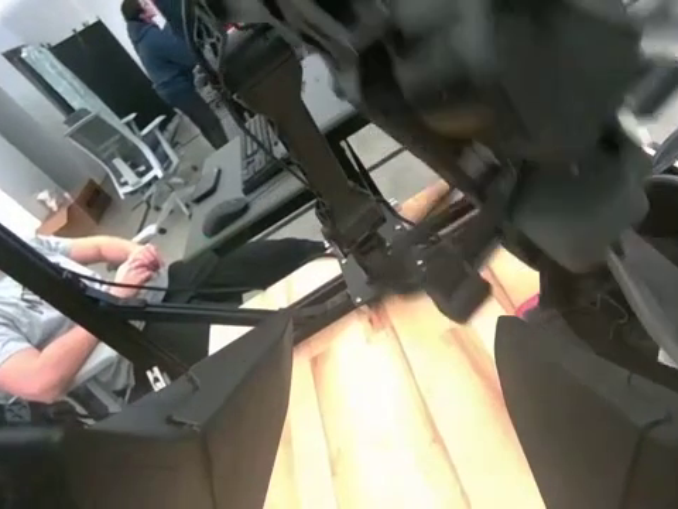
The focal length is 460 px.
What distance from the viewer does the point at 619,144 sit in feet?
0.595

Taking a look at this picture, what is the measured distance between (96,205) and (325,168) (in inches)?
190.18

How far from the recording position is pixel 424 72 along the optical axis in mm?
166

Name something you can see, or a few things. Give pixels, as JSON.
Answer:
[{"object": "standing person", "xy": [168, 57]}]

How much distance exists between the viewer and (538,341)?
0.087m

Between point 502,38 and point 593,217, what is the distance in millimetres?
96

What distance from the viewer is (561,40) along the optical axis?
0.149 m

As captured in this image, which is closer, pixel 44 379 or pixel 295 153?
pixel 295 153

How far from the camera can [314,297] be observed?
751 millimetres

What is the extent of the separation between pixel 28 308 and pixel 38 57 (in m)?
3.524

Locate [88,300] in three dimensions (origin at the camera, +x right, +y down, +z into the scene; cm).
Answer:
(-33.5, 6.1, 61.9)

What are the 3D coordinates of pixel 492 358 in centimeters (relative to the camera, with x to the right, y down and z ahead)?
(17.8, 12.0, 52.4)

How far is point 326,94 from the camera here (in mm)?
1042

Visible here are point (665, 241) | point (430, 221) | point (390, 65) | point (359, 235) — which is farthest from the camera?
point (430, 221)

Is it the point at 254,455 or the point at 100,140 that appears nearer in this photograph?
the point at 254,455

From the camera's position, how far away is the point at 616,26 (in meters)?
0.152

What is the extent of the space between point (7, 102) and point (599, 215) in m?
5.433

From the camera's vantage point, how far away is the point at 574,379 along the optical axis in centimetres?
7.2
